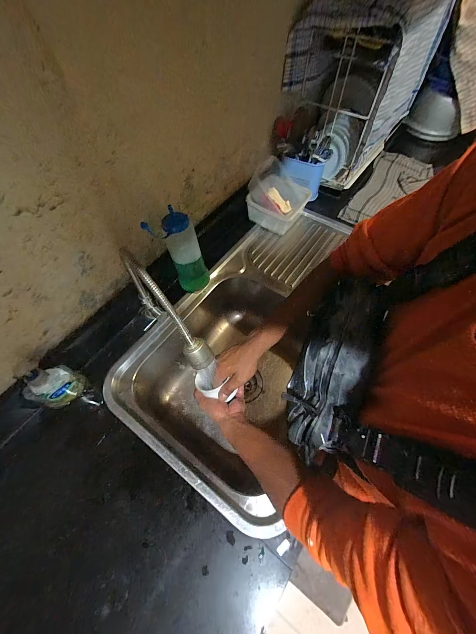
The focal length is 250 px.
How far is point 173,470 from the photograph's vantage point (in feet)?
1.619

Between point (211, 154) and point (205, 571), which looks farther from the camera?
point (211, 154)

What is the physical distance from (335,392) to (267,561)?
35.2 cm

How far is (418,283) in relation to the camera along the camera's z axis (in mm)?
261

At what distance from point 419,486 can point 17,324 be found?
603mm

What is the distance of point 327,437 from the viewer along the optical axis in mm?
281

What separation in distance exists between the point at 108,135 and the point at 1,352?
0.427m

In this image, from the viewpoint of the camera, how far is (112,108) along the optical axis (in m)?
0.413

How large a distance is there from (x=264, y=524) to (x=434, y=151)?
1.531 m

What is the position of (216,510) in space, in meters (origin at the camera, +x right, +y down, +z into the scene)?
(-0.038, 0.353, 0.462)

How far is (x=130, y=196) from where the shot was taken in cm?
51.3

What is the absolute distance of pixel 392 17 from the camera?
1.859ft

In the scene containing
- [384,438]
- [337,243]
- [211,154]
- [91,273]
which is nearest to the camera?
[384,438]

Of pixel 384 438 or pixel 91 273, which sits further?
pixel 91 273

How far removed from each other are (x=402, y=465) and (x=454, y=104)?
1445 mm

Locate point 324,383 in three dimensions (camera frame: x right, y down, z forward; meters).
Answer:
(0.108, 0.084, 0.319)

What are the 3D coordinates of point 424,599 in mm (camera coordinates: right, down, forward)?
(124, 188, 169)

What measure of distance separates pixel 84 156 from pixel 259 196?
502 millimetres

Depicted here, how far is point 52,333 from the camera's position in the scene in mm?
519

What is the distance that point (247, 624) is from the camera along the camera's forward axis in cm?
39.0

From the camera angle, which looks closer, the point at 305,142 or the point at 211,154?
the point at 211,154

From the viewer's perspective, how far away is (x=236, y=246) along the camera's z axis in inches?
31.36

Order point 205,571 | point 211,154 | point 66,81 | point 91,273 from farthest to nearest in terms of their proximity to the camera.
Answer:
1. point 211,154
2. point 91,273
3. point 205,571
4. point 66,81
